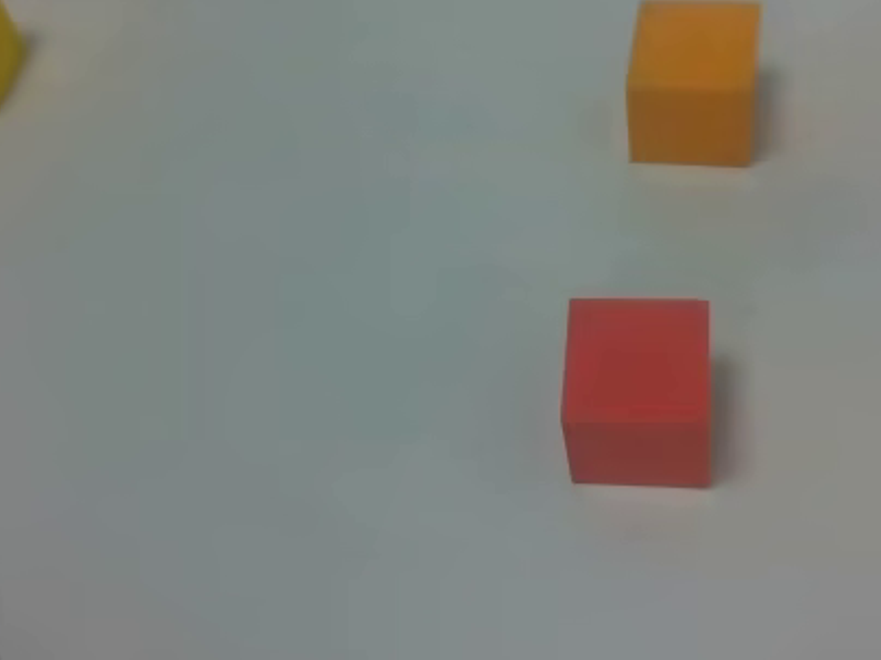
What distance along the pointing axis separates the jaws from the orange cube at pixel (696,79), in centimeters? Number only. 31.7
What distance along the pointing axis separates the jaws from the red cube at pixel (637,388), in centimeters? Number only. 22.3
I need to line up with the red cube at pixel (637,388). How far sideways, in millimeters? 63 right
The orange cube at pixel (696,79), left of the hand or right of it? right
